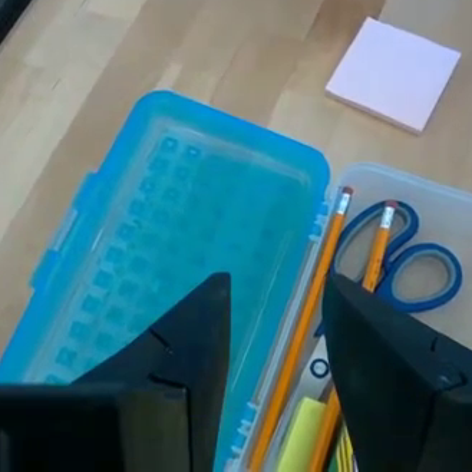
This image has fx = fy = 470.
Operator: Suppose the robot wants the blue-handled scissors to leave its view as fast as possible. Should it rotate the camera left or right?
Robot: Left.
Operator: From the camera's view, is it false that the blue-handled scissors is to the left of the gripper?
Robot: Yes.
